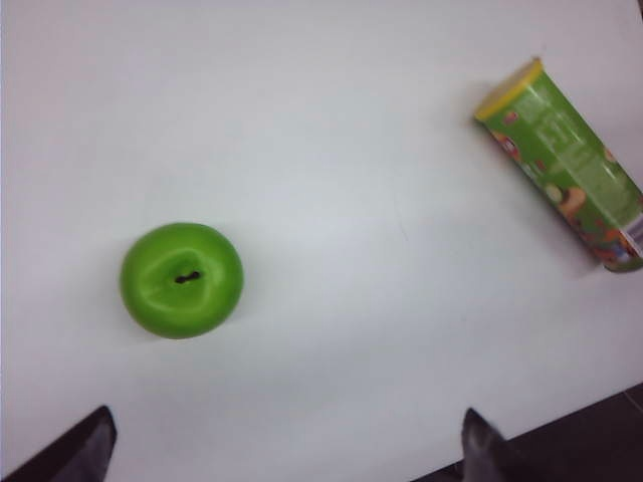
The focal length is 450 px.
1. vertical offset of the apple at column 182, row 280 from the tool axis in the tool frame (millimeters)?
It's 85mm down.
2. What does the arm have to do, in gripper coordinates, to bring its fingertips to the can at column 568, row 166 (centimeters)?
The gripper should go 22cm to the right, 6cm down and 33cm forward.
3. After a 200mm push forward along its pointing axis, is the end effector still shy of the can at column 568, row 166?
Yes
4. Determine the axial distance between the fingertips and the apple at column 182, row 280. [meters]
Something like 0.18m.
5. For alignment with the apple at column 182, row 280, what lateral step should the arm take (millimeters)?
From here, 88mm to the left.
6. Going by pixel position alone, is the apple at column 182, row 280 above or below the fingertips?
In the frame, the apple at column 182, row 280 is above the fingertips.
